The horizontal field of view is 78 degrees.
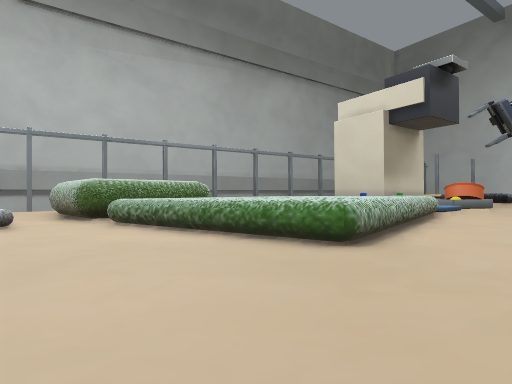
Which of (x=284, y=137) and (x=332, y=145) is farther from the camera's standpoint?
(x=332, y=145)

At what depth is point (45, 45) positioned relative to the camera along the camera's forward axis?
250.7 cm

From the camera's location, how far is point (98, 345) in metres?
0.11

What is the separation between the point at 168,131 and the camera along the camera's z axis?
10.085ft

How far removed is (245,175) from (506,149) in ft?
11.15

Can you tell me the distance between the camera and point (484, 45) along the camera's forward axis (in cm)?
426.1

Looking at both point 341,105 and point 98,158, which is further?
point 98,158

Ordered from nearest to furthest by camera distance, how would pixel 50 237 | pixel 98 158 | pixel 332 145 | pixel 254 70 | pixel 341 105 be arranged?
pixel 50 237
pixel 341 105
pixel 98 158
pixel 254 70
pixel 332 145

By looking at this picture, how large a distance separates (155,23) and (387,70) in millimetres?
3859

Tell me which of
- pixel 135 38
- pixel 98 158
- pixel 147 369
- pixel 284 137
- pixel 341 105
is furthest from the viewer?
pixel 284 137

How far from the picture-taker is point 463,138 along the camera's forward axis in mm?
4471

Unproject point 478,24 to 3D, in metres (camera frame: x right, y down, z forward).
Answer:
(3.043, -2.291, 4.318)

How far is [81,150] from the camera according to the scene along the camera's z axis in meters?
2.64

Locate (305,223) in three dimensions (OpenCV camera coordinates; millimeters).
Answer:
(53, 34, 337)

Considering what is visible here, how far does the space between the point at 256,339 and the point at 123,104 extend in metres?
3.09

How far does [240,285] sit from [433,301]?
0.10 metres

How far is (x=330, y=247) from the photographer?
0.997 ft

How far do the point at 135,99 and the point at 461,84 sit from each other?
4386 mm

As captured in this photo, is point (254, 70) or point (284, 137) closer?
point (254, 70)

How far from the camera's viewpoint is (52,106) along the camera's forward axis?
2530mm

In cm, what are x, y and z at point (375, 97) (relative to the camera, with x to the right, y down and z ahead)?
(54.9, -43.4, 145.1)

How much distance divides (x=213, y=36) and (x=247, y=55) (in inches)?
17.19

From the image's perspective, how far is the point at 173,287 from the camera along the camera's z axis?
176 mm
